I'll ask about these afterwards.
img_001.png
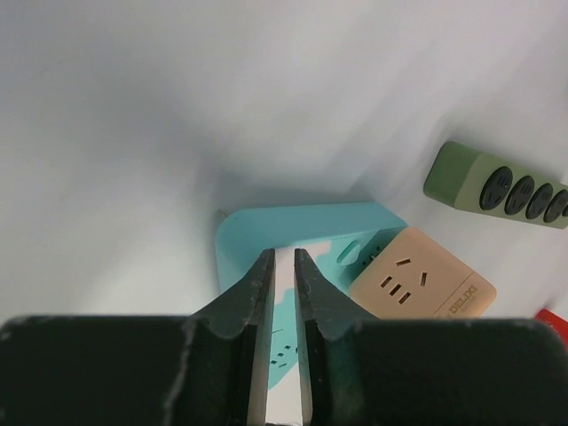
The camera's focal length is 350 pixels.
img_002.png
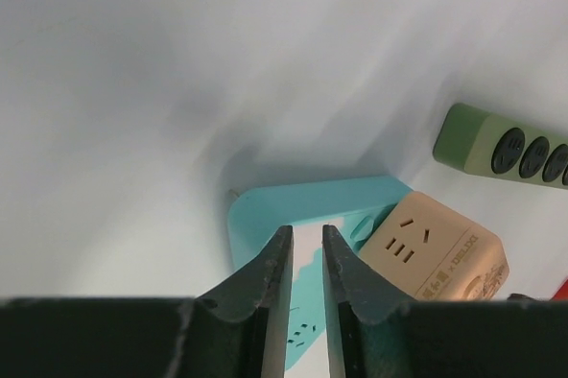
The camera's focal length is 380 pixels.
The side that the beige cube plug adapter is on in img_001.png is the right.
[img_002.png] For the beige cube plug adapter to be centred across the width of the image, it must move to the left.
